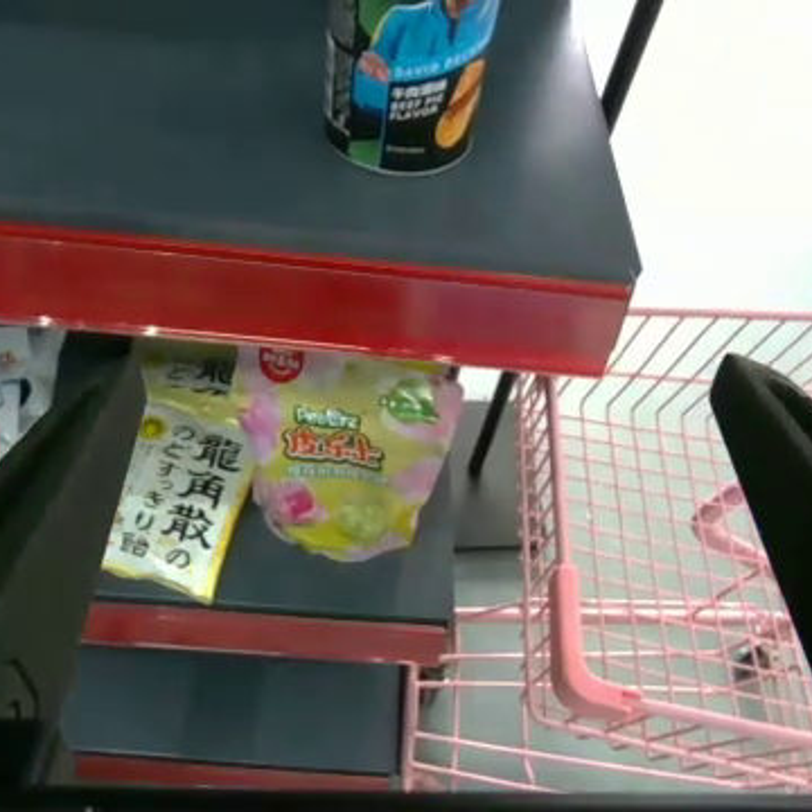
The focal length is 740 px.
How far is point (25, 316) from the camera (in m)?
0.291
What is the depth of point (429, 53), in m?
0.264
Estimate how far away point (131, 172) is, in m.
0.295
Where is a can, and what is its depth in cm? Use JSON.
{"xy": [407, 46], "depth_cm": 26.1}
